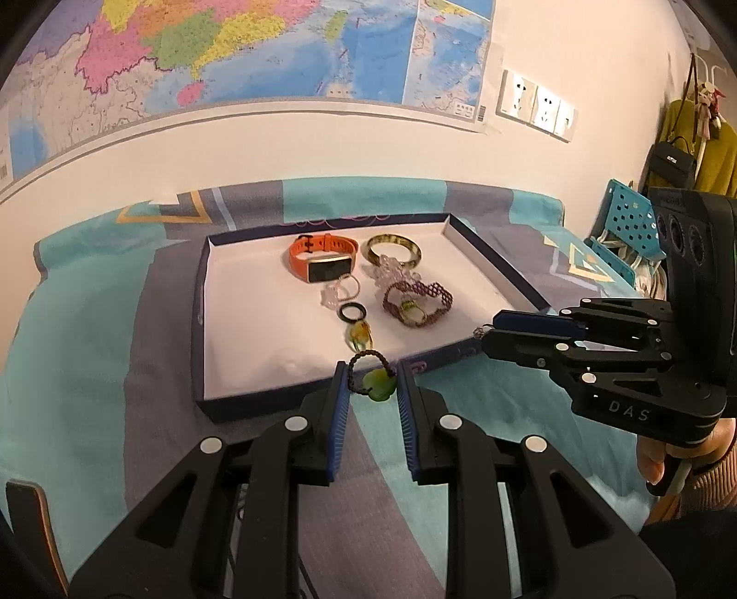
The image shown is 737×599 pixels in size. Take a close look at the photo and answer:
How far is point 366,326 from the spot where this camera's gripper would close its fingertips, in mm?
85

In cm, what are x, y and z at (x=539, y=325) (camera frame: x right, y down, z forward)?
(10.0, 1.7, 14.7)

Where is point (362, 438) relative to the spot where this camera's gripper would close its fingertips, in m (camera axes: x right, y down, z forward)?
(-0.005, 0.052, 0.029)

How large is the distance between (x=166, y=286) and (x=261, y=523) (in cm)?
25.8

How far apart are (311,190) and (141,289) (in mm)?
241

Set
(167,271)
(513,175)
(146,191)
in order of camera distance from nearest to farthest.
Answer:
(167,271) → (146,191) → (513,175)

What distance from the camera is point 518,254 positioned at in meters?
0.361

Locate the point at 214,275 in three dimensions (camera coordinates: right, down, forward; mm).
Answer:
(-152, -21, 245)

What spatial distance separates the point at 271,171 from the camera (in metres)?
0.328

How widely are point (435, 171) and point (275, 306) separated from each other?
0.332 m

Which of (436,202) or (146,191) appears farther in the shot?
(436,202)

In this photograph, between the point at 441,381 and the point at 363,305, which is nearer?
the point at 441,381

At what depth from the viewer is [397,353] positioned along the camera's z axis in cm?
21.1

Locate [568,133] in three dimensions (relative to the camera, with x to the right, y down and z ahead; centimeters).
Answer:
(43.4, -36.0, 43.3)

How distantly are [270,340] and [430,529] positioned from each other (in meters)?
0.170

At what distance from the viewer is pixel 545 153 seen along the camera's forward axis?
0.458 m

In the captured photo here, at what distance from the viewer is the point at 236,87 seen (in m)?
0.237

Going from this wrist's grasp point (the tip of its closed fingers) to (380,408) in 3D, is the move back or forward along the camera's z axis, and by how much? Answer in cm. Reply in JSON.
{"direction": "forward", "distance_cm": 4.7}

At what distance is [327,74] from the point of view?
0.266 meters

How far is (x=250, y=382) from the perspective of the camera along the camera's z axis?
0.571 ft

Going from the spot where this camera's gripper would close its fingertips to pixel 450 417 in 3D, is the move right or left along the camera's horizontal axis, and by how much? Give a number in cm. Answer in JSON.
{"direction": "right", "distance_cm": 2.5}

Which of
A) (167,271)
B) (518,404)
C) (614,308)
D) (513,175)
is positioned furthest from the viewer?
(513,175)

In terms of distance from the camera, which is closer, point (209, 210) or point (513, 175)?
point (209, 210)

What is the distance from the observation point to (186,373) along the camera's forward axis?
0.546ft

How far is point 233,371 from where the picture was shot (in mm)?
177

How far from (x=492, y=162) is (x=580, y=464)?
1.557 ft

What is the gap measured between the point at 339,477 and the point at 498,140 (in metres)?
0.525
